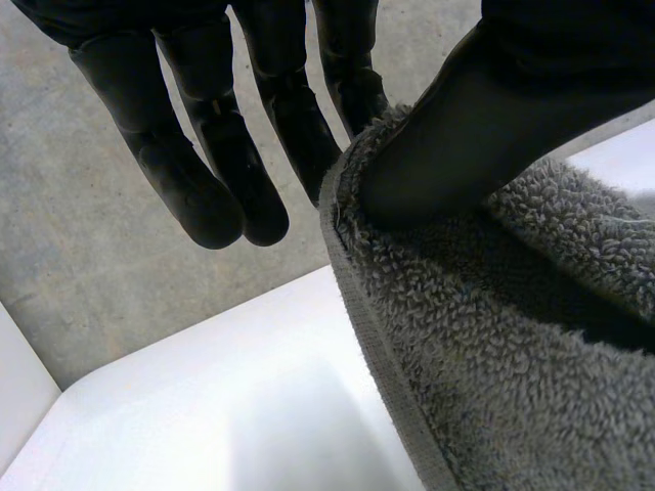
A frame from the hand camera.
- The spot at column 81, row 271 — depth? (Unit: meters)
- About 0.567 meters.
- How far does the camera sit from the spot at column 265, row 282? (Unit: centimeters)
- About 64.0 centimeters.
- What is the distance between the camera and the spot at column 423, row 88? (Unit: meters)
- About 0.643 meters.
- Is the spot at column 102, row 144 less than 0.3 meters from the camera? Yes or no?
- No.
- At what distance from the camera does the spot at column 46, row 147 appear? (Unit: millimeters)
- About 522 millimeters.
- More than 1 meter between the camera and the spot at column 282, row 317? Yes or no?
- No.
